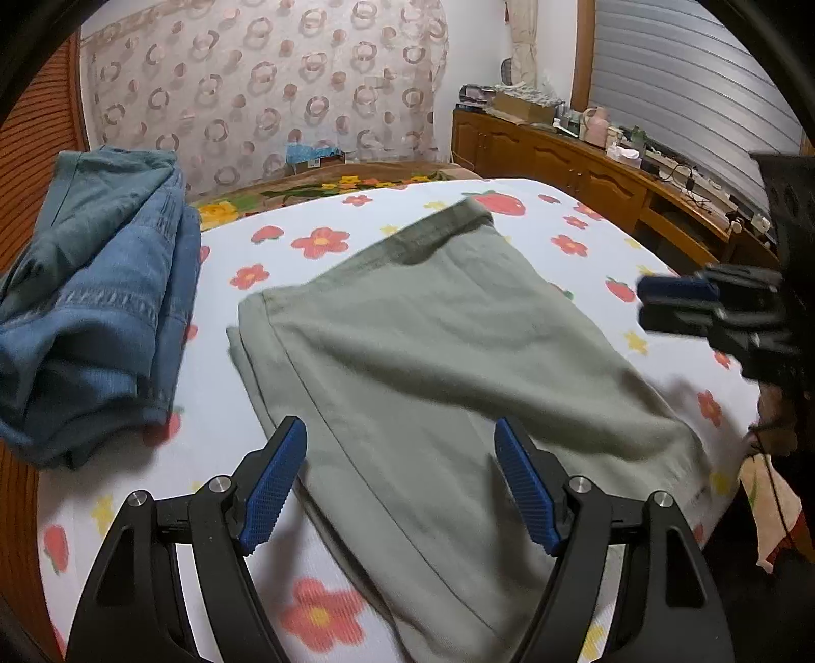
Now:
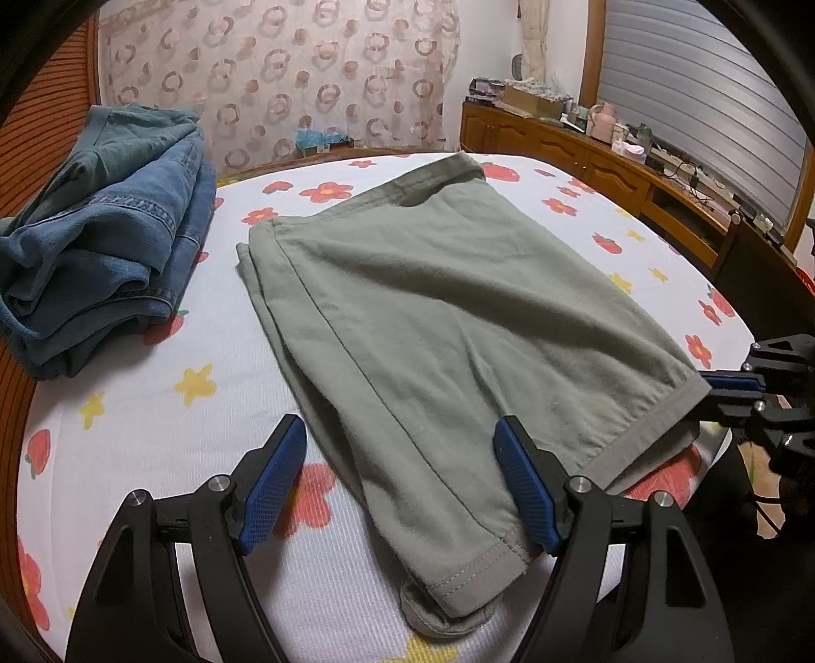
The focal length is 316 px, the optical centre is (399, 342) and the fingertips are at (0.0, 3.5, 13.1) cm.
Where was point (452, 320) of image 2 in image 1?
[472, 433]
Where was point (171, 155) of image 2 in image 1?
[145, 217]
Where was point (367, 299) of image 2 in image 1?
[378, 411]
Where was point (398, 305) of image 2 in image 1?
[413, 419]
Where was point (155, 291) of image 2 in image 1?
[146, 394]
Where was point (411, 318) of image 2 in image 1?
[428, 434]
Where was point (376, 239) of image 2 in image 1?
[380, 321]
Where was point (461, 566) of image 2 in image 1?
out of view
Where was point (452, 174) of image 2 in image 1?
[458, 224]
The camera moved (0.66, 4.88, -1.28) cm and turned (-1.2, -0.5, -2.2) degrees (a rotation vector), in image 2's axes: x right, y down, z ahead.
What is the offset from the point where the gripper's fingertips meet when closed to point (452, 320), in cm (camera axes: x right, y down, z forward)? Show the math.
In image 1: (472, 433)
Lens distortion: small
Without the rotation = (472, 433) rotated by (1.2, 0.5, 2.2) degrees = (471, 429)
Disparity in y = 429 - 320 = 109 px
Pixels from centre = 429 - 342 = 87 px
Depth = (focal length * move down - pixels from centre * move ahead) / disparity = (316 * 4.88 - 87 * (-1.28)) / 109 = (1542.08 - (-111.36)) / 109 = 1653.44 / 109 = 15.2 cm
Right of the camera = (x - centre x) * depth / focal length = (452 - 399) * 15.2 / 316 = 2.5 cm
Down from the camera = (y - centre y) * depth / focal length = (320 - 342) * 15.2 / 316 = -1.1 cm
Offset = (right, down, depth) - fingertips = (2.5, -1.1, 15.2) - (0.0, 3.5, 13.1) = (2.5, -4.6, 2.1) cm
Is that point where the fingertips would close? no
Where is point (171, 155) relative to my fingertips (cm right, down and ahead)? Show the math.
In image 1: (145, 217)
Lens distortion: too large to triangulate
Depth ~ 16.1 cm
Right of the camera ~ -17.3 cm
Down from the camera ~ -14.1 cm
Offset = (right, down, depth) - fingertips = (-17.3, -14.1, 16.1) - (0.0, 3.5, 13.1) = (-17.3, -17.6, 3.0) cm
Is that point where the fingertips would close? no
